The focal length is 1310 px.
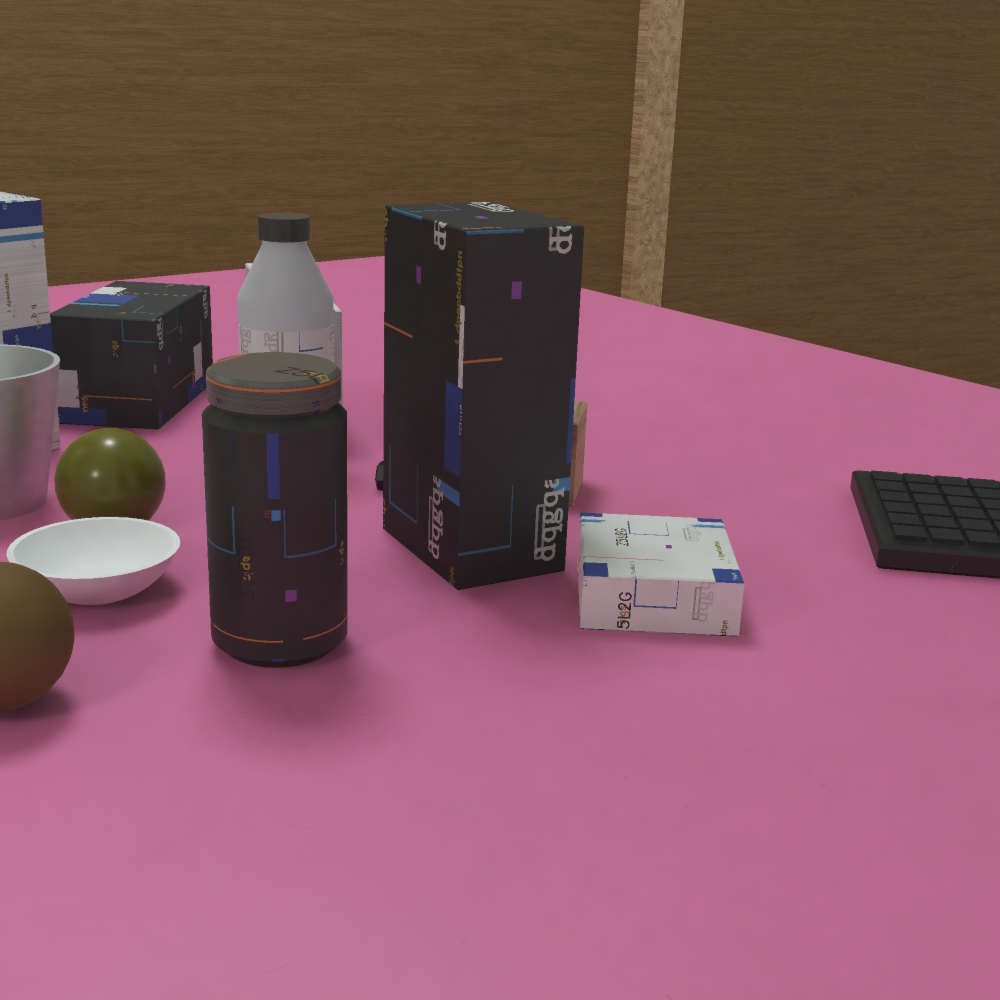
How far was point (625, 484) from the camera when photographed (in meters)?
0.810

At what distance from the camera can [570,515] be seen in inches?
29.72

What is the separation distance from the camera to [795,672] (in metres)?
0.577

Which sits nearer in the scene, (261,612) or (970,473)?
(261,612)

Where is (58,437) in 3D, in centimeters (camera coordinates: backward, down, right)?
(-83.2, -4.0, -28.0)

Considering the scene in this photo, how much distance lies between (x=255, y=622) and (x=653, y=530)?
0.212 m

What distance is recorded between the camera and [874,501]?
0.754 m

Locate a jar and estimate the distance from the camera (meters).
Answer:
(276, 507), 0.533 meters

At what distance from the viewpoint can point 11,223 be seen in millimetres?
772

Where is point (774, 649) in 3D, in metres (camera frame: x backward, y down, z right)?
(-0.598, 0.068, 0.125)

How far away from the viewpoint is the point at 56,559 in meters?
0.644

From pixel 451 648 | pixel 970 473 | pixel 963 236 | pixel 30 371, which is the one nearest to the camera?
pixel 451 648

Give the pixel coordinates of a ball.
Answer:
[110,476]

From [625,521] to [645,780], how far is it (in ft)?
0.665

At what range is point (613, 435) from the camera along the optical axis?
909 millimetres

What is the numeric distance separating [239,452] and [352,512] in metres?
0.223

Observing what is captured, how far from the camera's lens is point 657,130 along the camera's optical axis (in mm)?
3411

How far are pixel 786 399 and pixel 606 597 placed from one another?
46.4 cm
